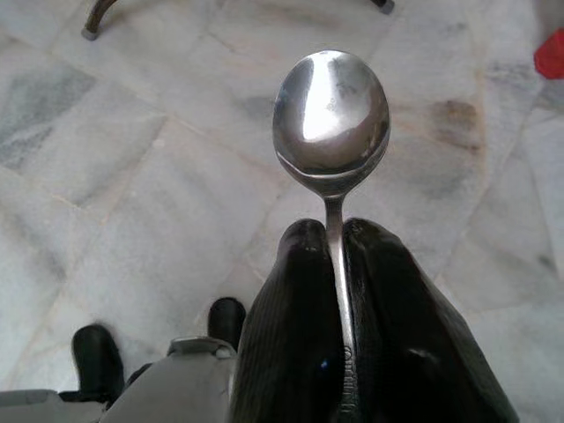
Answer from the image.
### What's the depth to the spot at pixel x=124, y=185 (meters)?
0.695 meters

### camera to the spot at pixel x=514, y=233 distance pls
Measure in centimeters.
66.6 centimeters

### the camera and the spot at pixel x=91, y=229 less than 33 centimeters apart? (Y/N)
N

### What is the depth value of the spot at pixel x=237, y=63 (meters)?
0.738 meters

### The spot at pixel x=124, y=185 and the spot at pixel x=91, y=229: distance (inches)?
4.1 inches

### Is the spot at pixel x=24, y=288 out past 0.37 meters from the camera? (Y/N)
Y

